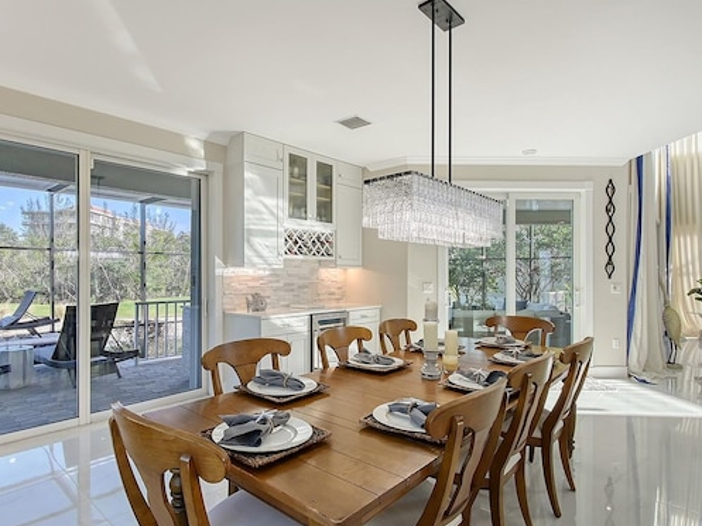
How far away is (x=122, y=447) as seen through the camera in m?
1.27

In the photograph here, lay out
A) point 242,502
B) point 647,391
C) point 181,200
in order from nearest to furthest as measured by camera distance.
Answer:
point 242,502 < point 181,200 < point 647,391

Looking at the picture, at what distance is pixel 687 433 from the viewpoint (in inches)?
143

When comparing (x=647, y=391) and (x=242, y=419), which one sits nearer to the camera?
(x=242, y=419)

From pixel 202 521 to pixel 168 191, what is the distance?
11.5 ft

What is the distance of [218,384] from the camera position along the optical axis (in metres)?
2.09

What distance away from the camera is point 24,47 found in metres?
2.43

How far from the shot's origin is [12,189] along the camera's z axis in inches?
118

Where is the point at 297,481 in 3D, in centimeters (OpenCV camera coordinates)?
(-15, 61, 117)

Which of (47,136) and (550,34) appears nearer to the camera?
(550,34)

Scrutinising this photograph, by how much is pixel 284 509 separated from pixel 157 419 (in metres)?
0.70

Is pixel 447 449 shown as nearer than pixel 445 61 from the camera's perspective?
Yes

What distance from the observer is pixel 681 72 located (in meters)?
3.10

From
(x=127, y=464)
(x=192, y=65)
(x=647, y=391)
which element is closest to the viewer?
(x=127, y=464)

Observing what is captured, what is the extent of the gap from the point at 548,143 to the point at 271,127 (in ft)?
9.50

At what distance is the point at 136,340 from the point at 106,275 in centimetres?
66

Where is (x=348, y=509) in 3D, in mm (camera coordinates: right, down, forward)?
(-10, 611, 1047)

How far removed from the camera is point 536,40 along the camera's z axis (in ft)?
8.48

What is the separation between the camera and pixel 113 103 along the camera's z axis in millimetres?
3288

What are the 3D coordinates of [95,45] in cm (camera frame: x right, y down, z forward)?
(-155, -131, 245)

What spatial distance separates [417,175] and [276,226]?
2306 millimetres

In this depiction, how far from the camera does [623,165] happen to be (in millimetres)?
5412

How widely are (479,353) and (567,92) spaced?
81.9 inches
